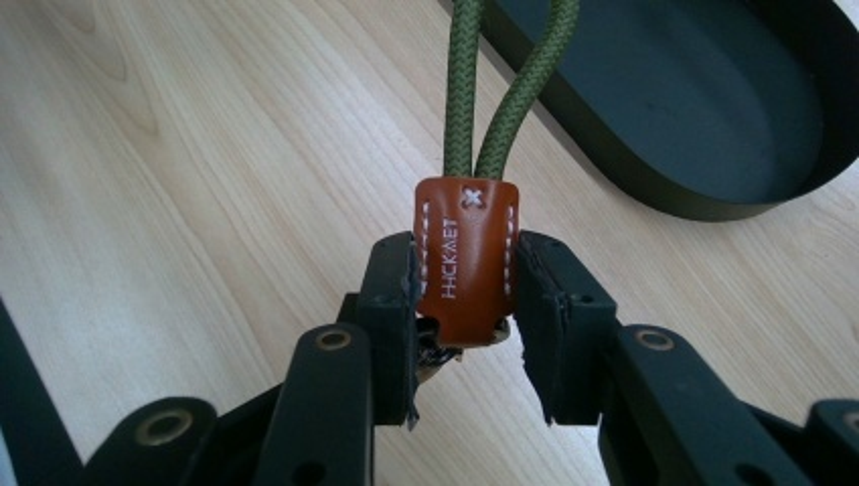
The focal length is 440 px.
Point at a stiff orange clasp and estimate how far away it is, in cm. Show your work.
Position in the image: (466, 207)
Opposite edges: (465, 179), (465, 345)
Apparent size = 345 - 179 = 166 px
True size: about 3.7 cm
Depth = focal length * true size / apparent size = 440 * 3.7 / 166 = 9.8 cm
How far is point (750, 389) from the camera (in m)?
0.211
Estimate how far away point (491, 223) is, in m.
0.098
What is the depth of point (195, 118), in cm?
23.6
